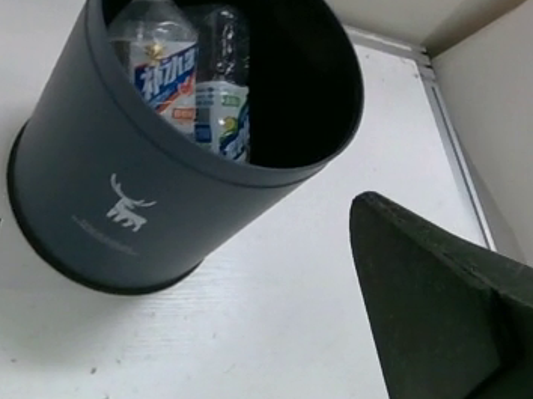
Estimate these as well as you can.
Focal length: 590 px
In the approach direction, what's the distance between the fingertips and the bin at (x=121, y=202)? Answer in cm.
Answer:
About 15.3 centimeters.
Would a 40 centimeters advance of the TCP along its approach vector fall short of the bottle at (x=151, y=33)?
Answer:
No.
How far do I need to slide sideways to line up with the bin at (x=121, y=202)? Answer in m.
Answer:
Left 0.047 meters.
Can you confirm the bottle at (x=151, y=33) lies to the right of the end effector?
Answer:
No.
